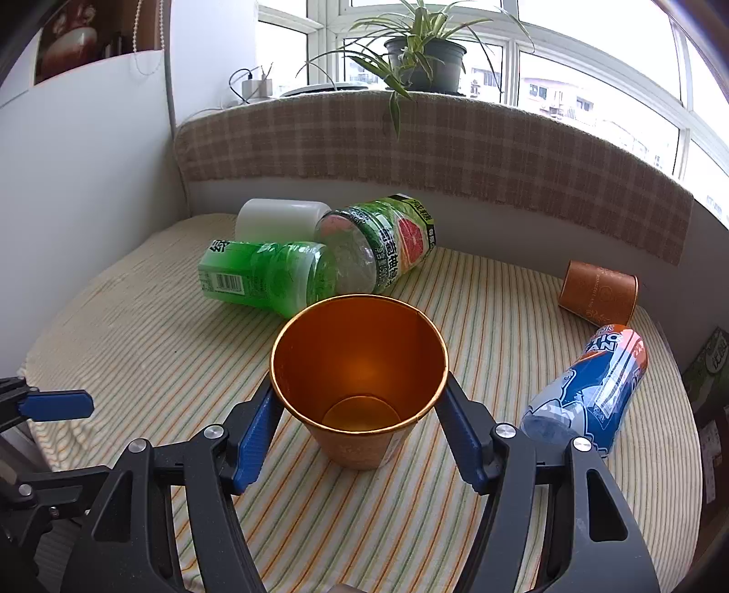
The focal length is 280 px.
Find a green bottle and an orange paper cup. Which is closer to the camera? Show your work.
Green bottle: pixel (284, 278), depth ≈ 20.0 cm
Orange paper cup: pixel (360, 365), depth ≈ 15.3 cm
Comparison: 15.3 < 20.0
Answer: orange paper cup
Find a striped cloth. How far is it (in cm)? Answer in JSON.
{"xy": [165, 359], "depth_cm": 20.2}
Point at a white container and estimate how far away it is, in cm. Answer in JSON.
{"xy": [264, 221], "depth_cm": 26.6}
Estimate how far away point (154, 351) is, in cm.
20.7
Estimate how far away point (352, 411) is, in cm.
16.1
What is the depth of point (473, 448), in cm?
7.0
